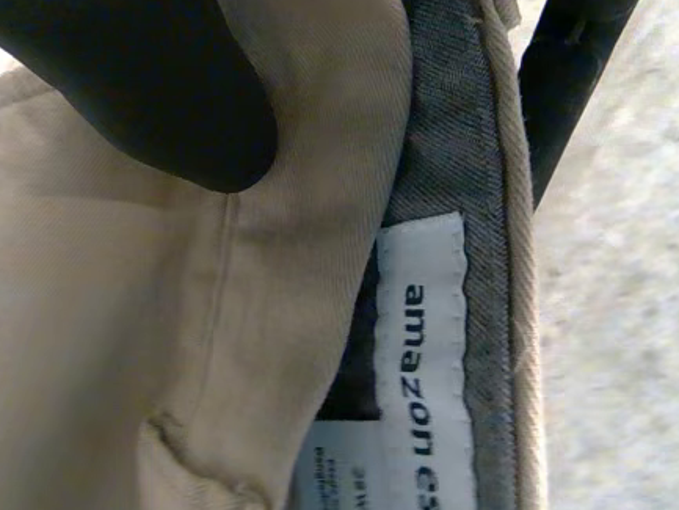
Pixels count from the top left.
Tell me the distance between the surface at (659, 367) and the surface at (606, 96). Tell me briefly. Somewhere around 0.313 m.
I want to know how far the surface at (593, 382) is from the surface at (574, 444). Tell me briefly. The distance is about 0.069 m.
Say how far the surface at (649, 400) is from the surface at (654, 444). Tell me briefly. About 0.043 m apart.
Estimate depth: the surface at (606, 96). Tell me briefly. The camera is 0.735 m from the surface at (606, 96).
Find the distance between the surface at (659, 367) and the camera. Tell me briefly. It's about 0.667 m away.
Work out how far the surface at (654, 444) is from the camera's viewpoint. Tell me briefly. The depth is 0.655 m.
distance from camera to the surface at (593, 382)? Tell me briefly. It's roughly 0.685 m from the lens.
